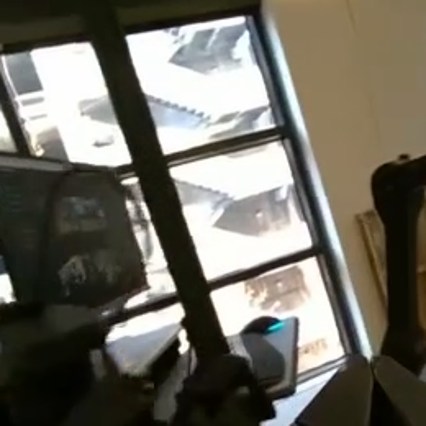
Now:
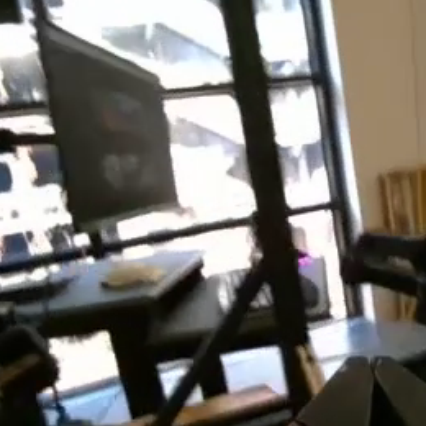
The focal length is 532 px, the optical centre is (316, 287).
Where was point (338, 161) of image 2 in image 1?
[314, 208]
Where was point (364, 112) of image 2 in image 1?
[333, 156]
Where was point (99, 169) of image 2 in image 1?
[57, 274]
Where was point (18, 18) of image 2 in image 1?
out of view
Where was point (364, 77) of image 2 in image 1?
[328, 124]
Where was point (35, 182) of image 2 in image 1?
hidden
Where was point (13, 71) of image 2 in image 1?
out of view
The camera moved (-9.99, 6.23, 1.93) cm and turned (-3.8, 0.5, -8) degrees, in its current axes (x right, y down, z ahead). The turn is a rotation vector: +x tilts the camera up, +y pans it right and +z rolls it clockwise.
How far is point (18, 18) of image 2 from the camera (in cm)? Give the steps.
Same point in image 1: out of view, so can't triangulate
Depth by eye ≈ 290.1 cm
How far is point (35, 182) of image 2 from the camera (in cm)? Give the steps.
Same point in image 1: hidden, so can't triangulate
Depth by eye ≈ 304.6 cm
